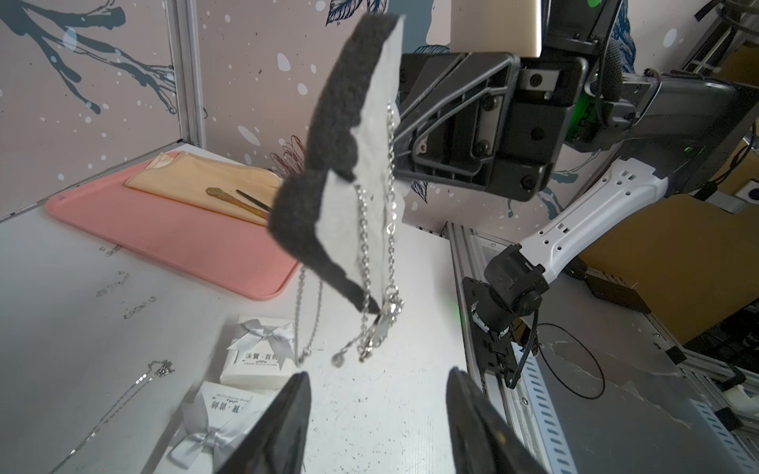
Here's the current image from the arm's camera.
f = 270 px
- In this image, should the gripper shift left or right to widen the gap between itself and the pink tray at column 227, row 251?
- right
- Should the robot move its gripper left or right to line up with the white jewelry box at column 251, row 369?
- left
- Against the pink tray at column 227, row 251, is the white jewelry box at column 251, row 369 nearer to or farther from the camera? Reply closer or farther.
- closer
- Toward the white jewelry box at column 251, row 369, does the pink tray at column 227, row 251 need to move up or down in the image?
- down
